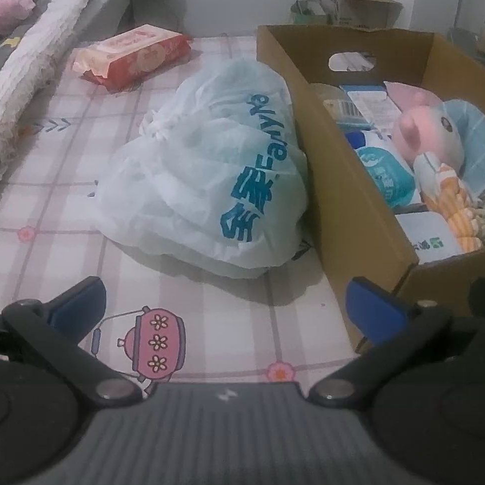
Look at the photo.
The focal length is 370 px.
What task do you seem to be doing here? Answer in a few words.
Probably packing items into a box
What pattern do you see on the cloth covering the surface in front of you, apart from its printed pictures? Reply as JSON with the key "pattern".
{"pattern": "checked"}
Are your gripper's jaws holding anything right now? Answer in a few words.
No, they're empty.
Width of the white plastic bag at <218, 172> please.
About 150 mm
